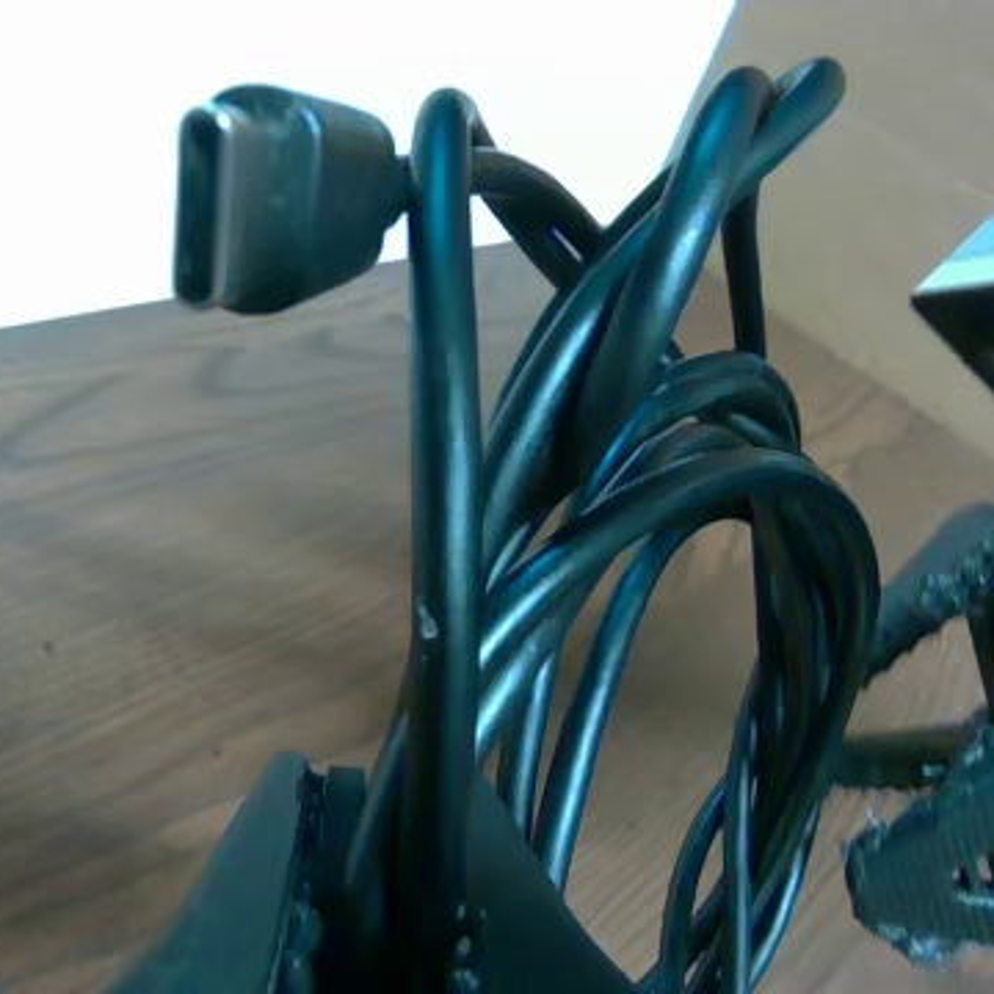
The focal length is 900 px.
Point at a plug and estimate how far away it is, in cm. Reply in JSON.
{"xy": [296, 178], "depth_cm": 7.4}
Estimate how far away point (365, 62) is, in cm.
58.6
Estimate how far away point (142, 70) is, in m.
0.492
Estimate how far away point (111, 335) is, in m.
0.547
